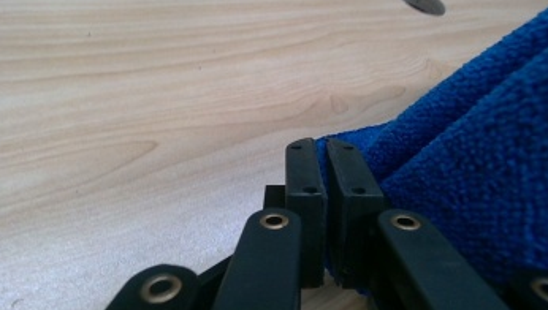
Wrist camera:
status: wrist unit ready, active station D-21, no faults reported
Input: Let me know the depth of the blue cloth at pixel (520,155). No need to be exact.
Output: Close to 9 centimeters.
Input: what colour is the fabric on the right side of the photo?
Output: it's a deep blue.
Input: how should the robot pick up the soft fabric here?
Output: pinch a fold and lift gently
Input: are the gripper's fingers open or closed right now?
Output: the gripper looks closed, or very nearly so.
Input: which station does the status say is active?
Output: station D-21
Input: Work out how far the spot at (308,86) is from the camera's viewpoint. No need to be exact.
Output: Somewhere near 21 centimeters.
